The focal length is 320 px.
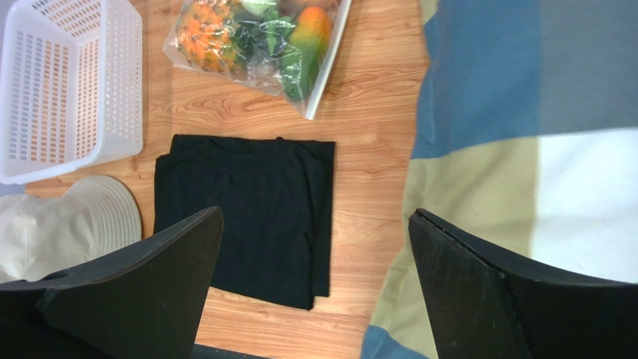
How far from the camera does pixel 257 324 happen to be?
17.43 inches

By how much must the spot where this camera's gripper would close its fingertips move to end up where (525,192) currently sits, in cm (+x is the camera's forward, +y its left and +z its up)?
(7.8, -15.1, 0.7)

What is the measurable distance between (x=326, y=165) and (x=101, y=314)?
0.361 m

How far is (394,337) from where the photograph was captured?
31.2 cm

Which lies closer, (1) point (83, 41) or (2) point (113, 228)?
(2) point (113, 228)

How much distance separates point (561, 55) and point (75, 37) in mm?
828

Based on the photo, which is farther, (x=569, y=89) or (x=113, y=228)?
(x=113, y=228)

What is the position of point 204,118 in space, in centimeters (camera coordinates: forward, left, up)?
(52.4, 18.1, 9.7)

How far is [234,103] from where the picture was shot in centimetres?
50.6

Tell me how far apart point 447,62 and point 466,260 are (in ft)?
0.819

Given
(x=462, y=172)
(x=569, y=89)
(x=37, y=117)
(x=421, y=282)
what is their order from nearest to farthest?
(x=421, y=282), (x=569, y=89), (x=462, y=172), (x=37, y=117)

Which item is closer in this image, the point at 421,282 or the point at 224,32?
the point at 421,282

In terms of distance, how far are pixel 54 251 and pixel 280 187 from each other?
0.339 metres

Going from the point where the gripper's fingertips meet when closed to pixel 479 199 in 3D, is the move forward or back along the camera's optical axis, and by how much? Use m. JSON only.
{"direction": "forward", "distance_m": 0.107}

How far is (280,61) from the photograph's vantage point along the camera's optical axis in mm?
409

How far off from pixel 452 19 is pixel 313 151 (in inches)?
8.69

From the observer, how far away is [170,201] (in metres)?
0.507

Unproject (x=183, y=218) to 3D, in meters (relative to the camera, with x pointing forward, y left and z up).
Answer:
(0.495, 0.203, -0.061)

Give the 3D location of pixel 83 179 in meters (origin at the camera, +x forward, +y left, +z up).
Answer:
(0.593, 0.431, -0.002)

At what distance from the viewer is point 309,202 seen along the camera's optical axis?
1.368ft

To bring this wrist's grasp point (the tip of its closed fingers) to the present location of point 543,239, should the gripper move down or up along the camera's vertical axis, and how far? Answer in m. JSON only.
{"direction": "down", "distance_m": 0.025}

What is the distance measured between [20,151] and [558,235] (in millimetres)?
814

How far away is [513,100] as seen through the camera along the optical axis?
23.3cm

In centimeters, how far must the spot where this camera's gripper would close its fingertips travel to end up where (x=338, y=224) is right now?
27.4

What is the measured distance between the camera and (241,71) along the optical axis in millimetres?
439

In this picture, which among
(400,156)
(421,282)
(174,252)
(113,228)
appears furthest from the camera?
(113,228)

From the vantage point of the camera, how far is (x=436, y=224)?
11.9 cm
